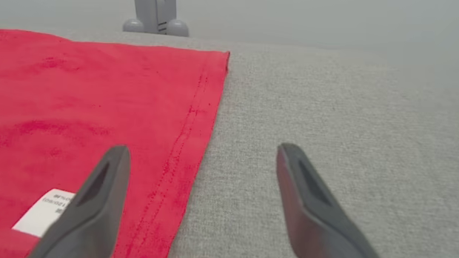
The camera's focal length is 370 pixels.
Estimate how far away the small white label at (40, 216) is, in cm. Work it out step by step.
Actual size ≈ 2.3 cm
Edge pixels: (26, 232), (64, 191)
Size in pixels = √((64 − 26)² + (232 − 191)²) = 56 px
Distance = focal length × actual size / size in pixels = 370 × 2.3 / 56 = 15.2 cm
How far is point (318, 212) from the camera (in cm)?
8.0
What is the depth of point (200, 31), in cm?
62.9
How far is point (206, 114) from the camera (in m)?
0.219
